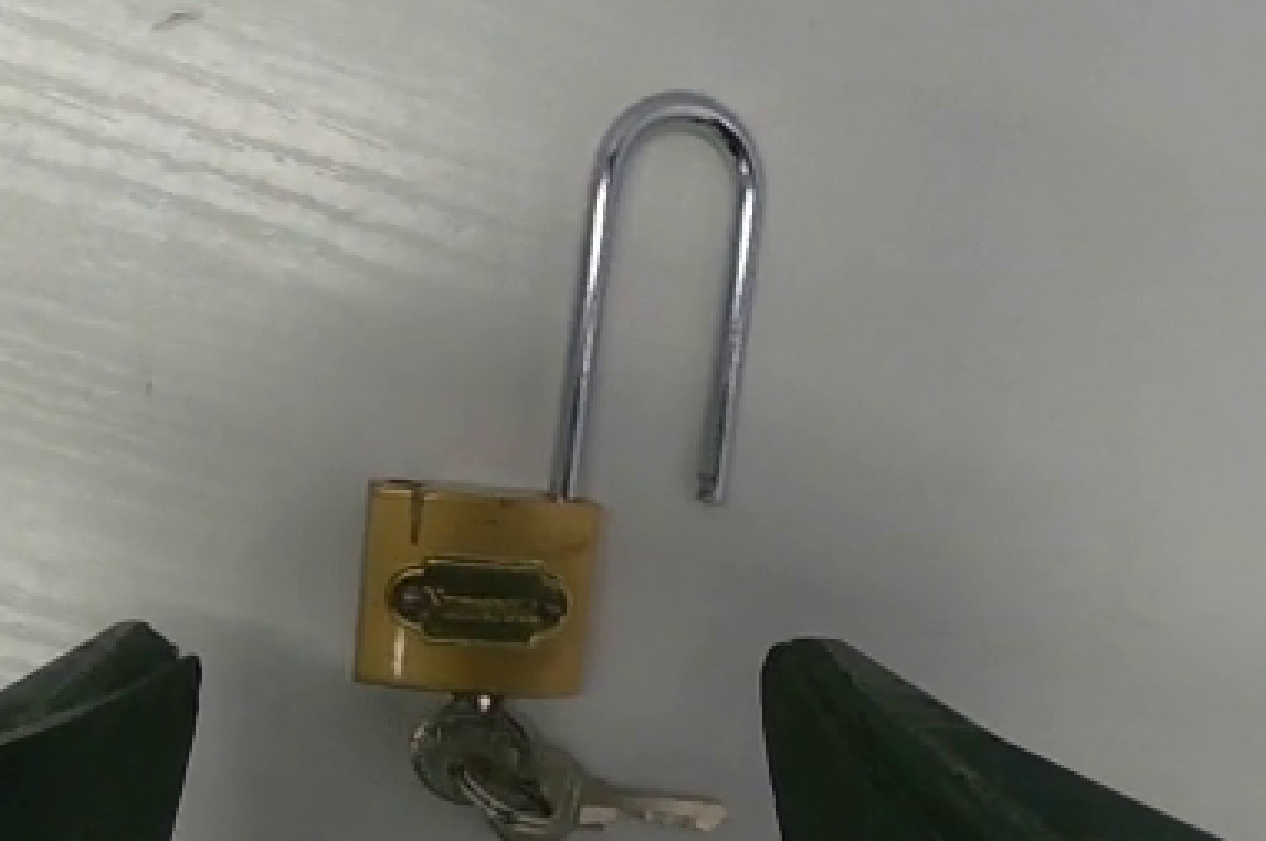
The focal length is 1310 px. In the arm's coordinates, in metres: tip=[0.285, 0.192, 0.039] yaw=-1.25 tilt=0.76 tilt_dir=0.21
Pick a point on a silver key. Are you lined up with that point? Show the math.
Silver key: pixel (538, 789)
Going straight down, the gripper lands at: (462, 629)
Offset right in the image ≈ 0.011 m
Offset up in the image ≈ -0.025 m
Image right, in the arm's axes = (cos(yaw), sin(yaw)) = (cos(-1.25), sin(-1.25)) = (0.315, -0.949)
Image up, in the arm's axes = (-sin(yaw), cos(yaw)) = (0.949, 0.315)
Move = offset right · image right + offset up · image up = 0.011 · (0.315, -0.949) + (-0.025) · (0.949, 0.315) = (-0.020, -0.018) m
Target = tip + move = (0.285, 0.192) + (-0.020, -0.018) = (0.265, 0.174) m
Distance to move = √((-0.020)² + (-0.018)²) = 0.027 m
Lined up (within 0.02 m)? 0.027 ≥ 0.02, so no
